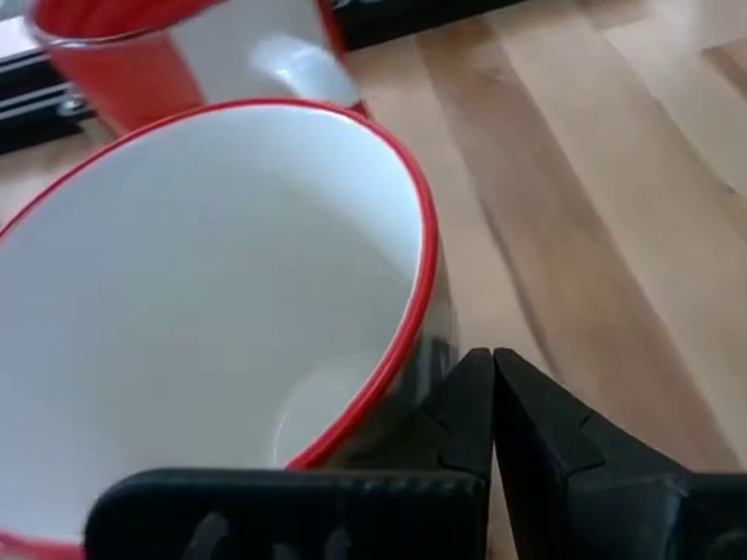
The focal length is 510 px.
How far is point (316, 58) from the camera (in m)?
0.141
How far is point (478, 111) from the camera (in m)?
0.253
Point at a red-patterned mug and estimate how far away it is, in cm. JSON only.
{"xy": [203, 313], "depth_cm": 13.0}
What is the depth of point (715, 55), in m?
0.248
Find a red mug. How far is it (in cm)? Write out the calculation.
Location: (157, 59)
Endpoints: (56, 66), (343, 66)
Size in pixels = 343 - 56 = 287 px
Physical size ≈ 8.3 cm
Distance from the camera = focal length * physical size / size in pixels = 510 * 8.3 / 287 = 14.7 cm
